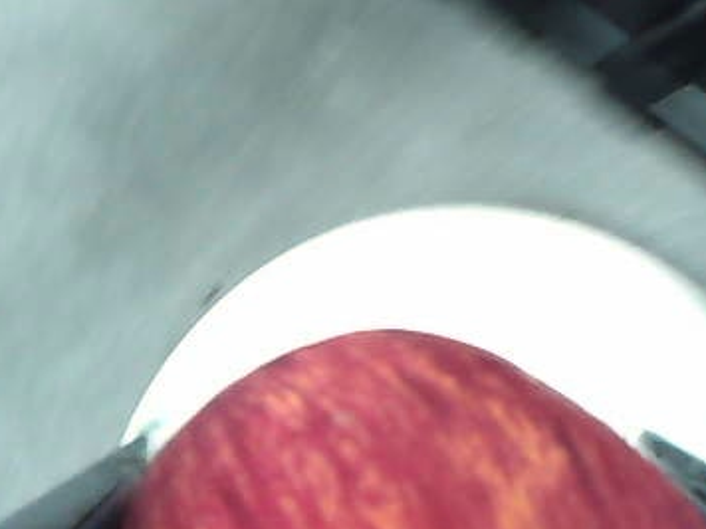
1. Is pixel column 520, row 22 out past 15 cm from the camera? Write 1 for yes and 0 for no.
1
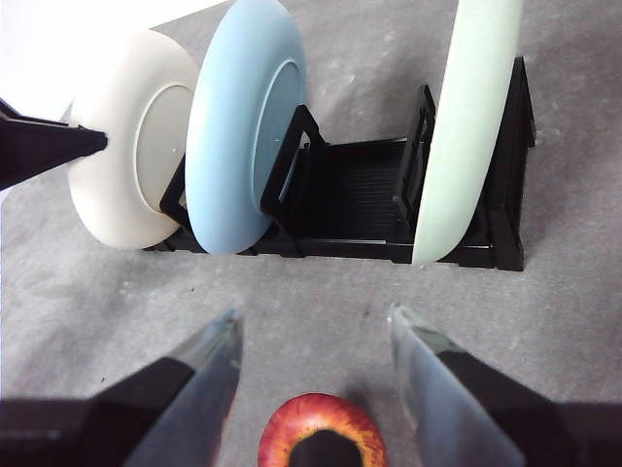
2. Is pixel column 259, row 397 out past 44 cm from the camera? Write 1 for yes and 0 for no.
0
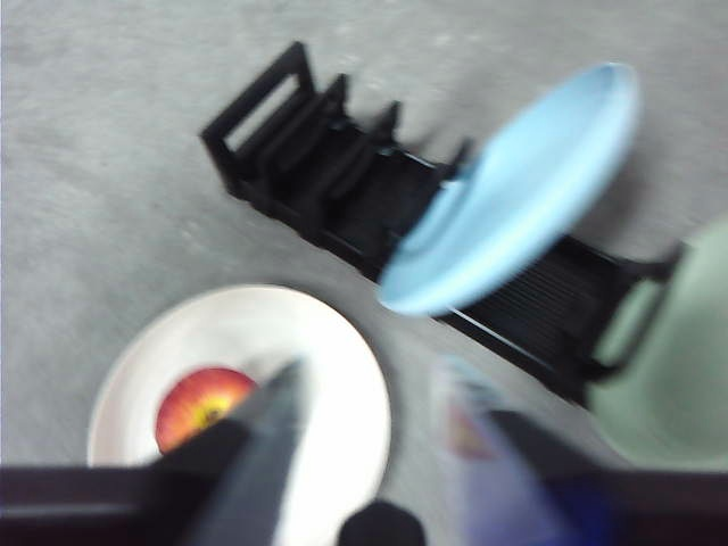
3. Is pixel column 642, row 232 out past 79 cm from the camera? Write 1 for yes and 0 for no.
0
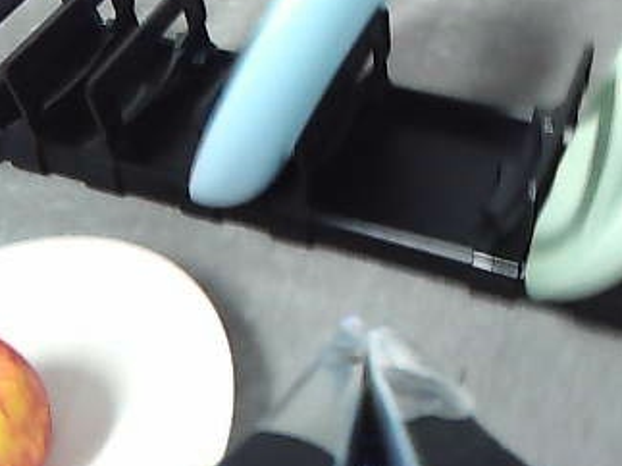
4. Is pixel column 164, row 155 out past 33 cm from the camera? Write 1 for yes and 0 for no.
1
